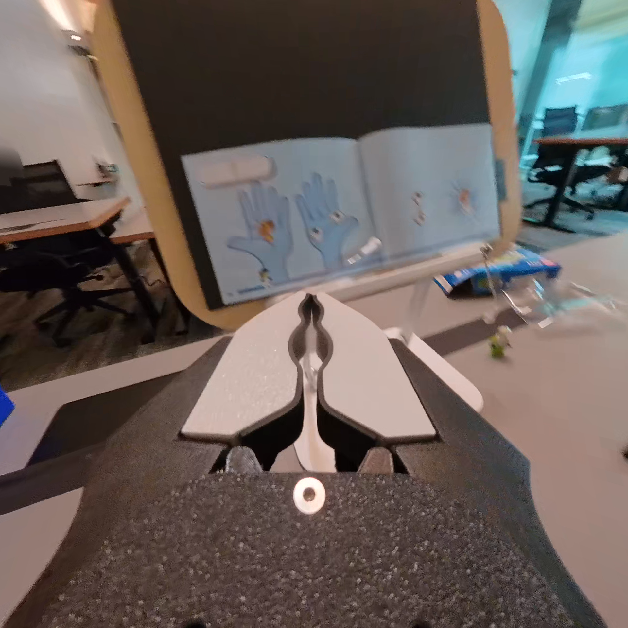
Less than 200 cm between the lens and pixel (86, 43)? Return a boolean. False
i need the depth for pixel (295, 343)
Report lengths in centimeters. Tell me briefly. In camera coordinates, pixel (295, 343) has a depth of 9.5 cm.
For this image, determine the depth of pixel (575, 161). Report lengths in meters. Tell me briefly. Pixel (575, 161) has a depth from the camera of 2.377 m.
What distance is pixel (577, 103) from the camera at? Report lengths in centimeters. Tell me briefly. Relative to the camera, pixel (577, 103) sits at a depth of 432.2 cm.
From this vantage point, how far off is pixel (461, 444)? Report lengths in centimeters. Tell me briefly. The z-distance from the camera to pixel (461, 444) is 6.2 cm.
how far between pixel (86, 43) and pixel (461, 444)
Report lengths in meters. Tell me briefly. The direct distance between pixel (86, 43) and pixel (461, 444) works out to 5.238 m.
